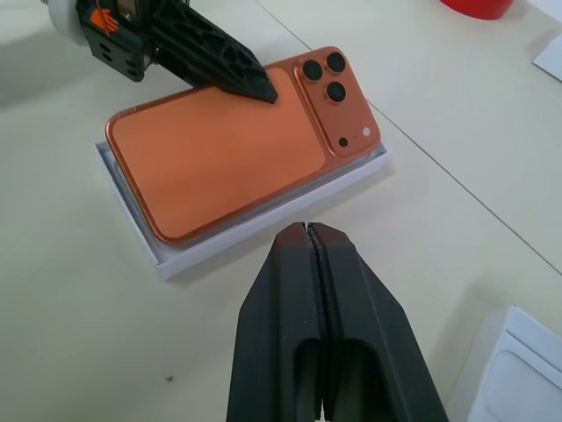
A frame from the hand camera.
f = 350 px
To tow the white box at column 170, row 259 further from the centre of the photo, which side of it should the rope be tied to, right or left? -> left
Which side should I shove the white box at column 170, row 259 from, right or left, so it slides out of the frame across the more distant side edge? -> left
